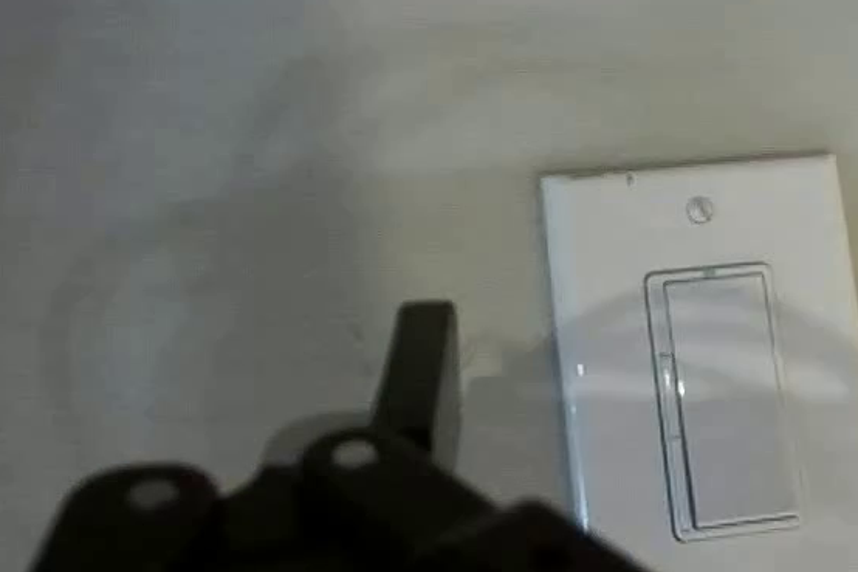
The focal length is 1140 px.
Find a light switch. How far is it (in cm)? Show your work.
Pixel: (727, 451)
Edges: (705, 269), (738, 532)
Size in the image = sqrt((738 - 705)^2 + (532 - 269)^2) = 265 px
Actual size ≈ 6.5 cm
Depth = focal length * actual size / size in the image = 1140 * 6.5 / 265 = 28.0 cm
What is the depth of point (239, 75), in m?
0.289
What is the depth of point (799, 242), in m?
0.295
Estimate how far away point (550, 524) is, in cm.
9.8
